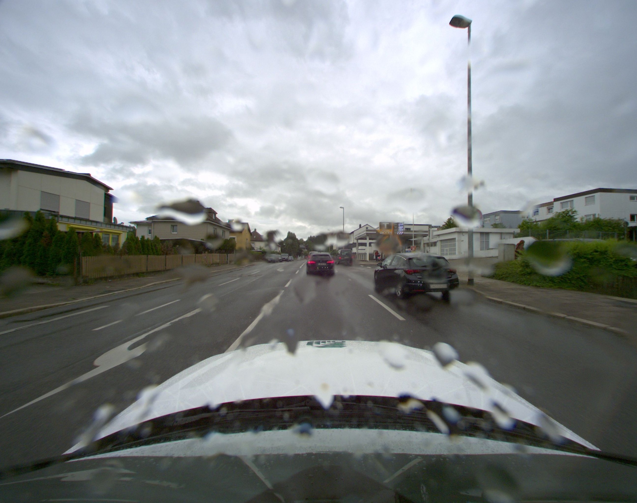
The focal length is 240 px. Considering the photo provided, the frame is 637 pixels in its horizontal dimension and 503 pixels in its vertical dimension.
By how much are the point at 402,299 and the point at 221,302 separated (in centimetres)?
553

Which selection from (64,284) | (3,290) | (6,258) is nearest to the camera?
(3,290)

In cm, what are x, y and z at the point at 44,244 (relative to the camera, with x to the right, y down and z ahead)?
(-1244, -26, 1064)

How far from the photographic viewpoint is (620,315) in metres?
4.87

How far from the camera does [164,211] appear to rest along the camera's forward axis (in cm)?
3633

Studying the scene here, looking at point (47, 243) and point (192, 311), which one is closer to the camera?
point (192, 311)

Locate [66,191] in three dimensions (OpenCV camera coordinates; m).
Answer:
(-20.32, -4.59, 18.86)

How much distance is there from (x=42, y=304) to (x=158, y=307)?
3514mm

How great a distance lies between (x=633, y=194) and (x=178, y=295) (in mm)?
58064

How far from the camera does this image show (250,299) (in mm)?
7905

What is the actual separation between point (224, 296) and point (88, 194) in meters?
21.9

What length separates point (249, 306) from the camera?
678cm

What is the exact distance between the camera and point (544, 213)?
44.2 metres

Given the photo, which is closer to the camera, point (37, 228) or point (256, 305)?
point (256, 305)

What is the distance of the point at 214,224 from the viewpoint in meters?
37.7

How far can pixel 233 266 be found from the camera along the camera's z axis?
25.5 meters

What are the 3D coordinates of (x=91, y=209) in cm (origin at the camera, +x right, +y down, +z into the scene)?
(-2048, -359, 2112)

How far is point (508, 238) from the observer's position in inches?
1177

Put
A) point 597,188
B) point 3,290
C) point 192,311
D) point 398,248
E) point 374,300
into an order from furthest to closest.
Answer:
point 398,248, point 597,188, point 3,290, point 374,300, point 192,311

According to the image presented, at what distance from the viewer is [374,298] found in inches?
298

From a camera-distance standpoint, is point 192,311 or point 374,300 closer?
point 192,311

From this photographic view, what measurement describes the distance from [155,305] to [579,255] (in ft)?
49.8

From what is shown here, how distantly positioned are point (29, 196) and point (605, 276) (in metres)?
31.7
